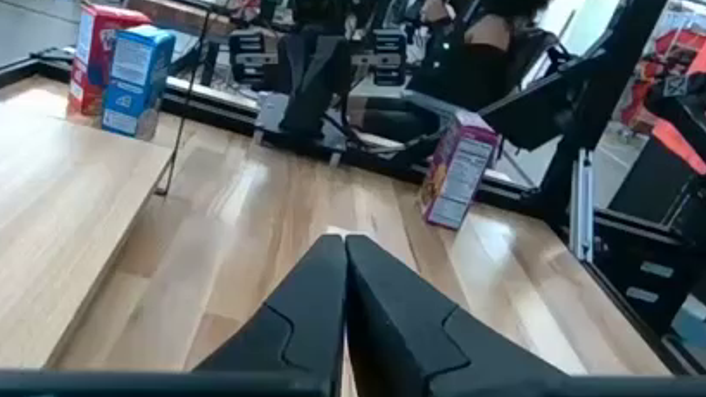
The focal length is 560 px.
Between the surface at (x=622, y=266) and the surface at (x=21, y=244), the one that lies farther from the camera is the surface at (x=622, y=266).
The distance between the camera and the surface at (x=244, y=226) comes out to 52 centimetres.
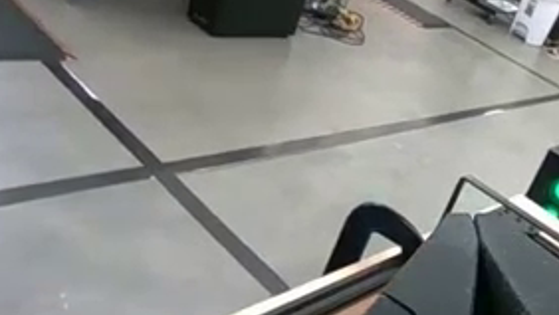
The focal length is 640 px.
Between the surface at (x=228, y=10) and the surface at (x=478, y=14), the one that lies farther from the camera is the surface at (x=478, y=14).
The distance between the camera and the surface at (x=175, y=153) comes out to 243 centimetres.
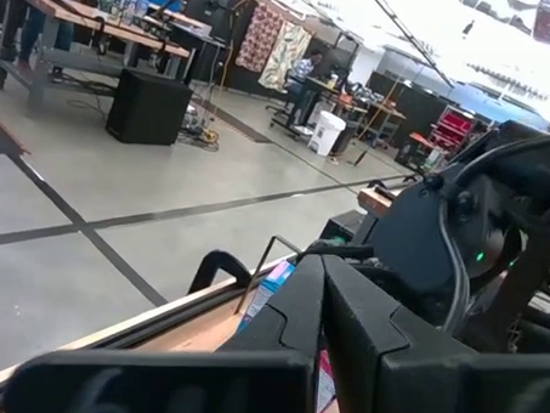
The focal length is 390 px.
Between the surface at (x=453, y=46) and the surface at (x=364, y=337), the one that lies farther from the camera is the surface at (x=453, y=46).
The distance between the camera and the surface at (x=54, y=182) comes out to 239 centimetres.
